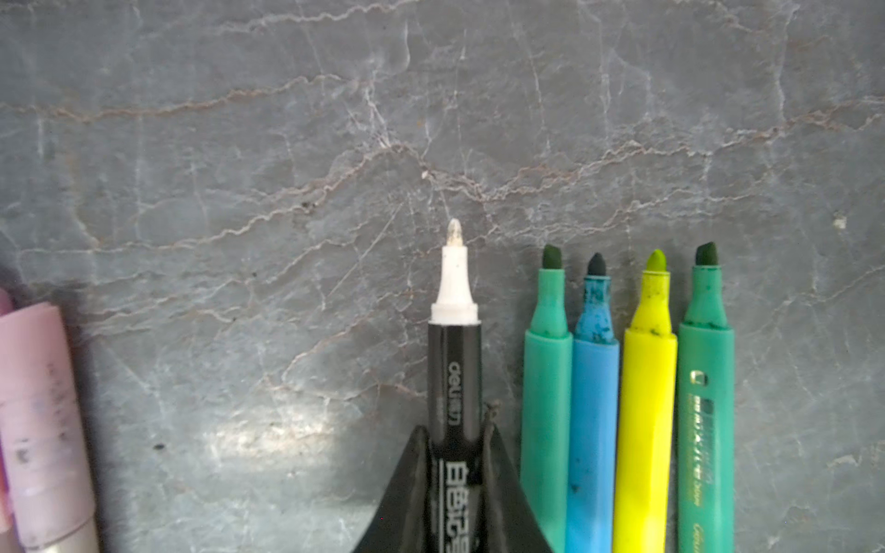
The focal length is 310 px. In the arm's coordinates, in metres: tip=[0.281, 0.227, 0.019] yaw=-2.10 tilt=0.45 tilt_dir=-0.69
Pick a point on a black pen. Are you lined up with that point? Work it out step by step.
Black pen: at (454, 373)
Where the gripper would land: (450, 444)
Offset right in the picture ~ -0.001 m
Offset up in the picture ~ 0.025 m
Picture right, in the arm's axes = (cos(yaw), sin(yaw)) = (cos(-2.10), sin(-2.10)) = (-0.505, -0.863)
Picture up, in the arm's axes = (-sin(yaw), cos(yaw)) = (0.863, -0.505)
Move = offset right * picture right + offset up * picture up = -0.001 * (-0.505, -0.863) + 0.025 * (0.863, -0.505) = (0.022, -0.012) m
New position = tip + move = (0.281, 0.227) + (0.022, -0.012) = (0.303, 0.215) m
Length of the move = sqrt(0.022**2 + (-0.012)**2) = 0.025 m
Lined up (within 0.02 m)? 0.025 >= 0.02, so no
